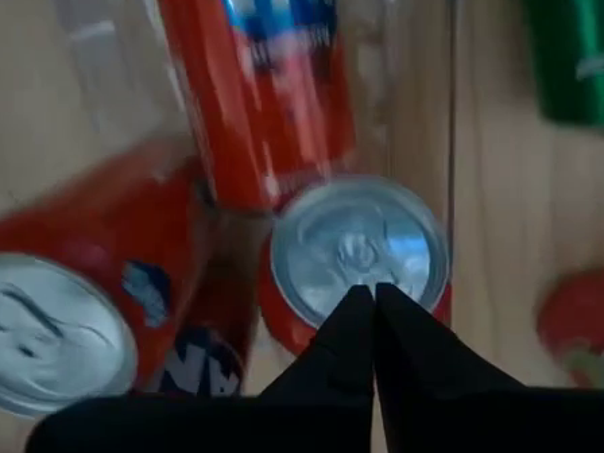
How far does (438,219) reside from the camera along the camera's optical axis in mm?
236

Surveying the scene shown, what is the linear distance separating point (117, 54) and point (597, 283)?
0.277 meters

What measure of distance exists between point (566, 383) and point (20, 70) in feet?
1.176

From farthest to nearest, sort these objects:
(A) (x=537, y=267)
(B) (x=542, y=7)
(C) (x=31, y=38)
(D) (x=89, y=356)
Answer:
(A) (x=537, y=267) > (C) (x=31, y=38) > (B) (x=542, y=7) > (D) (x=89, y=356)

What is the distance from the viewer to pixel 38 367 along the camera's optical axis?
129 millimetres

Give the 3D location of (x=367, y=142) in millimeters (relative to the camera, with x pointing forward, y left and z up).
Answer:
(222, -34, 43)

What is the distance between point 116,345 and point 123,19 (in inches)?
6.13

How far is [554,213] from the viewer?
0.231 m

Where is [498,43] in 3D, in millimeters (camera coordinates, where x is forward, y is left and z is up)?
(201, -93, 86)

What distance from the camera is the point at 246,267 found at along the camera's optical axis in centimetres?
24.9

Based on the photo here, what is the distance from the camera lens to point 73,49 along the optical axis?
212 millimetres

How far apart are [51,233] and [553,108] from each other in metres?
0.189

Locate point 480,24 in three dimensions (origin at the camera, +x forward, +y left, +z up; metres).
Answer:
(0.199, -0.083, 0.094)

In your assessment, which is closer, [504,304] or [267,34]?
[267,34]

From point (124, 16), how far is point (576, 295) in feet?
0.890

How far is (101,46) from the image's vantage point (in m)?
0.211

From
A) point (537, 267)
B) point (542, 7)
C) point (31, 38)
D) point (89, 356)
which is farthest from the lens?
point (537, 267)

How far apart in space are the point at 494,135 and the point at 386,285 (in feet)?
0.494

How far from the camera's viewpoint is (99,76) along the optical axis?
0.709ft

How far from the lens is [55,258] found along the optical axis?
12.2cm

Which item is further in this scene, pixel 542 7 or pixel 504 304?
pixel 504 304

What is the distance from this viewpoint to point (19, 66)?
21.6cm
